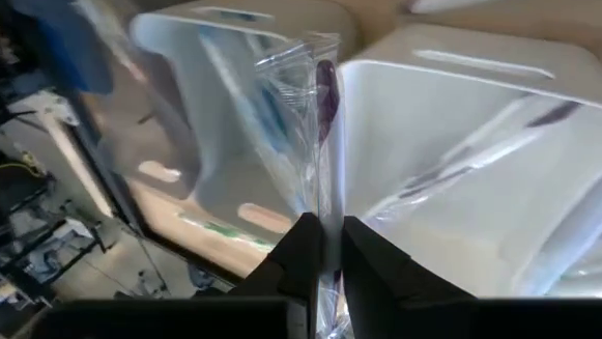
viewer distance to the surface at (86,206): 3.58 m
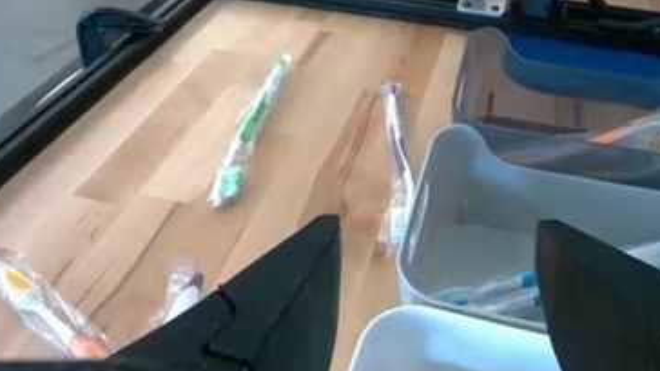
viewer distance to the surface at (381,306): 0.36 m
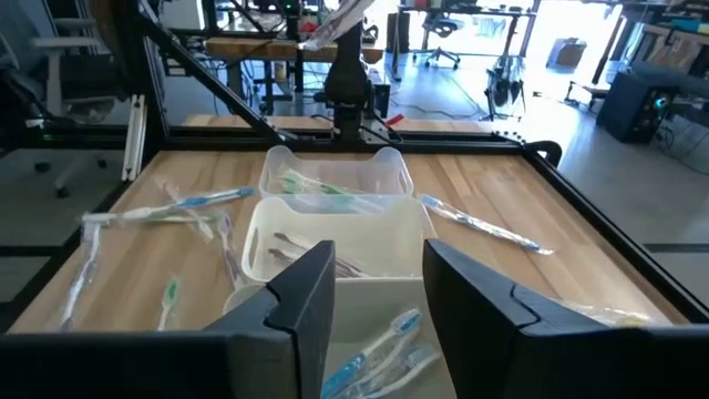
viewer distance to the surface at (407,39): 4.38 m
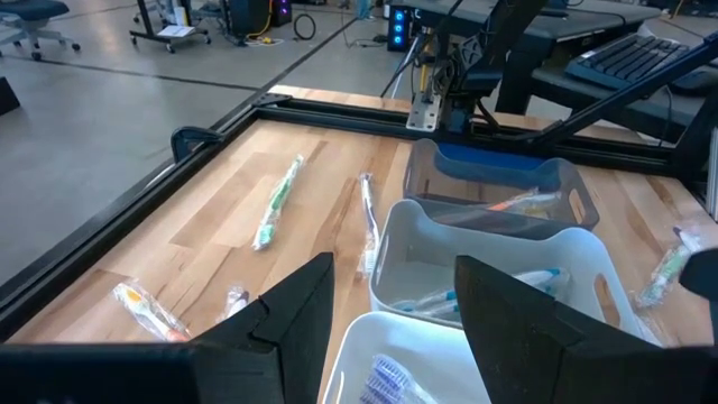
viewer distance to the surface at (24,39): 3.50 m
